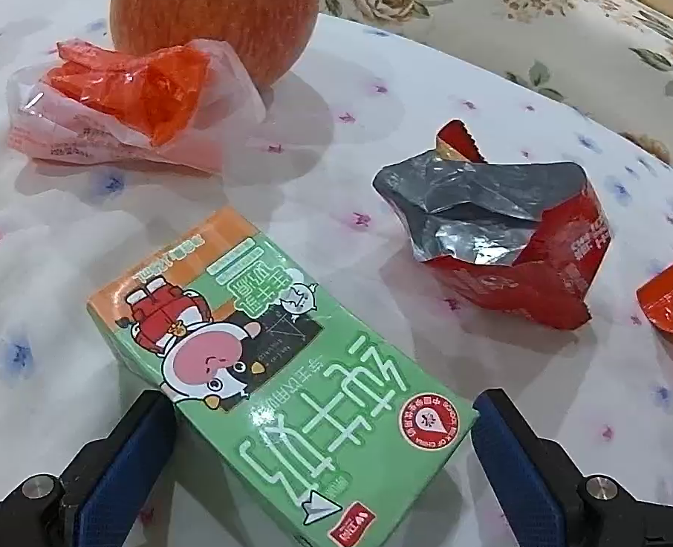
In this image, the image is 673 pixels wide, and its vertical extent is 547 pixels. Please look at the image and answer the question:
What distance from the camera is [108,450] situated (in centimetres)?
8.1

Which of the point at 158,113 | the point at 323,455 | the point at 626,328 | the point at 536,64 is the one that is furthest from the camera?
the point at 536,64

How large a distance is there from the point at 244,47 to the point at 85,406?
13.3cm

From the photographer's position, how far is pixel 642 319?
0.169 meters

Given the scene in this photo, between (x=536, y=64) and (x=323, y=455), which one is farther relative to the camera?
(x=536, y=64)

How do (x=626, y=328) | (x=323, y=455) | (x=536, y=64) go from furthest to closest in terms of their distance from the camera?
(x=536, y=64) > (x=626, y=328) > (x=323, y=455)

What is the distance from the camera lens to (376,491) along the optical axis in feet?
0.277

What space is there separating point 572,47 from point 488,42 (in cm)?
16.3

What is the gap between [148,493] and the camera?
3.50 inches

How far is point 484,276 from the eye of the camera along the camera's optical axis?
0.401ft

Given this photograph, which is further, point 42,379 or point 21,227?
point 21,227

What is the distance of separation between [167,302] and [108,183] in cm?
8.1

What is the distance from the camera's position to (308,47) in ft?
0.793

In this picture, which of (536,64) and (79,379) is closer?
(79,379)

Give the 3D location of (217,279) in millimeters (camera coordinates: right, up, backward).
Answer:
(-28, -1, -107)

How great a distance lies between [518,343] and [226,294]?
0.101 metres

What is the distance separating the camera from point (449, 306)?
15.3cm

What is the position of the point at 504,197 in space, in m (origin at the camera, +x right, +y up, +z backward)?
(0.044, 0.020, -0.113)

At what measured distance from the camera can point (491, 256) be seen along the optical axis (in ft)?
0.376

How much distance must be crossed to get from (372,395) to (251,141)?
0.126 meters

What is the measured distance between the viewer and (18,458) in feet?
0.306

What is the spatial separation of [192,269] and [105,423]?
49 mm

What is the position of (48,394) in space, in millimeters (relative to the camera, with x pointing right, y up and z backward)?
(-80, -34, -106)
